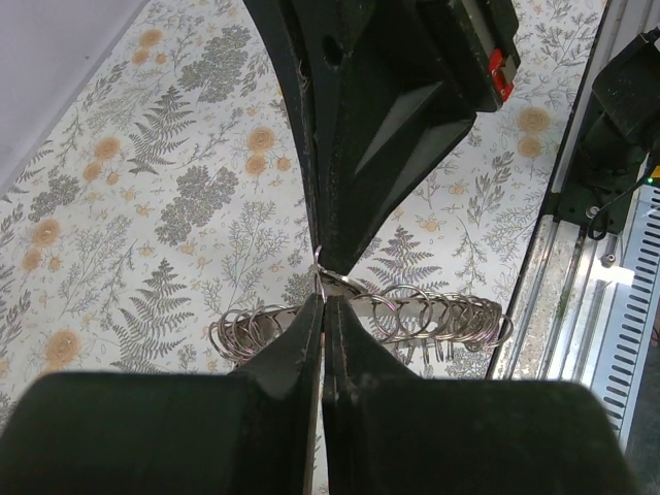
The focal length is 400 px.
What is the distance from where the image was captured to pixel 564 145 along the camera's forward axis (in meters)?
0.48

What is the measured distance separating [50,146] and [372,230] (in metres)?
0.65

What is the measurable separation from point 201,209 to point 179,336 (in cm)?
16.6

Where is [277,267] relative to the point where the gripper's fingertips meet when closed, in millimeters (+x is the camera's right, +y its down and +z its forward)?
(-62, -1, 335)

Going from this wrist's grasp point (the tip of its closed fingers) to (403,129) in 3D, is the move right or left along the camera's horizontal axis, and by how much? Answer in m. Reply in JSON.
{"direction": "right", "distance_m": 0.029}

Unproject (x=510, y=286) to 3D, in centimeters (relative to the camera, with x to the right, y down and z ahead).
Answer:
(19.5, 3.6, 43.7)

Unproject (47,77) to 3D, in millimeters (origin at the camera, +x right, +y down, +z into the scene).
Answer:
(-445, -274, 621)

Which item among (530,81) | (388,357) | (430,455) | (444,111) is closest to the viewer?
(430,455)

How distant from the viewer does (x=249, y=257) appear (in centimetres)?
49.4

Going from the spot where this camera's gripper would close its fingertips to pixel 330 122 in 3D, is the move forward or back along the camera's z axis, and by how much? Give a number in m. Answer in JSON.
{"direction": "back", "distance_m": 0.023}

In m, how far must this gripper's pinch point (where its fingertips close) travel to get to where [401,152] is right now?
0.06

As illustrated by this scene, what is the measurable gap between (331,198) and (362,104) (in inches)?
1.28

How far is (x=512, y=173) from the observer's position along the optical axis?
482 millimetres

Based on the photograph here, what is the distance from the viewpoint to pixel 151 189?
55.2cm

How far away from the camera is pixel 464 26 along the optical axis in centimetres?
11.8

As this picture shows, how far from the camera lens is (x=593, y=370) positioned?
0.40m

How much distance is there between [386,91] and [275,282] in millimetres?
363

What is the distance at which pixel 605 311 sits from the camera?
1.357 ft

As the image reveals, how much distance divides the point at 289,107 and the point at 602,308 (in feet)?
1.38

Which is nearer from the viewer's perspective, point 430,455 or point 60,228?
point 430,455

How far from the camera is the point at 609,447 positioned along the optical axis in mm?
31

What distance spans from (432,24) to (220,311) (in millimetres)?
416

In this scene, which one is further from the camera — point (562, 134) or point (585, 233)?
point (562, 134)

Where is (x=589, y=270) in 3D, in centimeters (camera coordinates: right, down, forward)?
(27.8, 1.9, 43.1)

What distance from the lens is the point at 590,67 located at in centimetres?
51.9

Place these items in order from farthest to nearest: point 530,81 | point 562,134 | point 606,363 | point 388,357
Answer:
point 530,81
point 562,134
point 606,363
point 388,357

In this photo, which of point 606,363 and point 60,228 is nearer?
point 606,363
